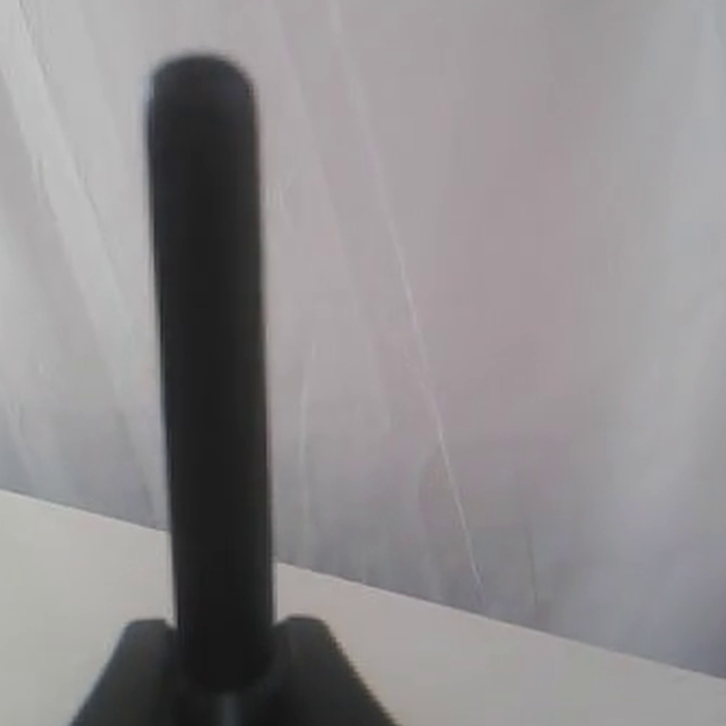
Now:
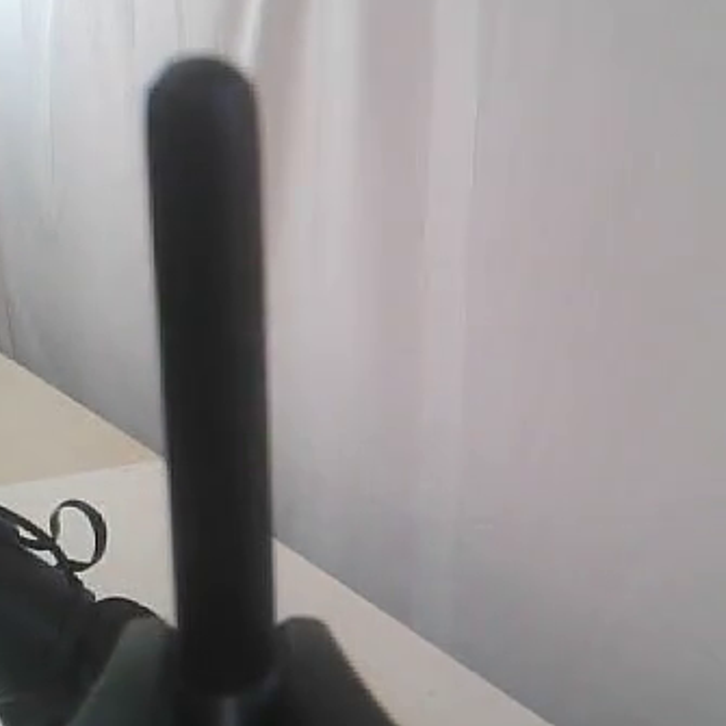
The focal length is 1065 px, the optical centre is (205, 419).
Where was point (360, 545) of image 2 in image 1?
[86, 463]
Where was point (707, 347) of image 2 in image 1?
[284, 154]
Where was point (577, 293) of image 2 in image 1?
hidden
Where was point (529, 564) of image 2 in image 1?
hidden
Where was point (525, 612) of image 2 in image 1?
hidden
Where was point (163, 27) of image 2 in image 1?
out of view
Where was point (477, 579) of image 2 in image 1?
hidden
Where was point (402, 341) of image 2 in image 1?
[42, 249]
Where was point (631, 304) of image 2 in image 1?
hidden
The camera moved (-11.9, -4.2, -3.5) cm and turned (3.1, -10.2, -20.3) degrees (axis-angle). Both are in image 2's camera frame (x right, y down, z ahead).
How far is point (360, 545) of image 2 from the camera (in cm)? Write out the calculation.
Match in image 1: (86, 463)
Lens distortion: small
With the camera's turn undone = (86, 463) rotated by (-3.1, 10.2, 20.3) degrees = (254, 509)
Parallax in x = 254 - 360 = -106 px
Pixels from centre = 254 - 205 = 49 px
Depth = (focal length · move right - pixels from centre · move ahead) / parallax = (1065 · (-11.9) - 49 · (-3.5)) / (-106) = (-12673.5 - (-171.5)) / (-106) = -12502 / (-106) = 117.9 cm
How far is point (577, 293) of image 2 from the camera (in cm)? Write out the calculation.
Match in image 1: hidden, so can't triangulate
Estimated depth ≈ 87.7 cm
